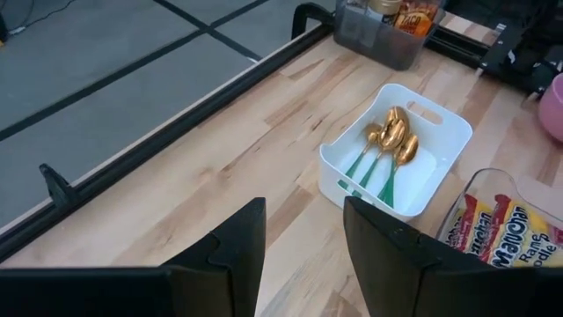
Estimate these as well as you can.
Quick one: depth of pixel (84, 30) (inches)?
84.7 in.

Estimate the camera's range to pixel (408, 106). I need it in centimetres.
43.8 cm.

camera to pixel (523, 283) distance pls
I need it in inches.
1.4 in.

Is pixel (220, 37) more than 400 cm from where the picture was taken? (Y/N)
N.

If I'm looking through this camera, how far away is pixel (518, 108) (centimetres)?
53.7 cm.

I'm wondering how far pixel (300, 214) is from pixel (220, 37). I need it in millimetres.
2111 mm.

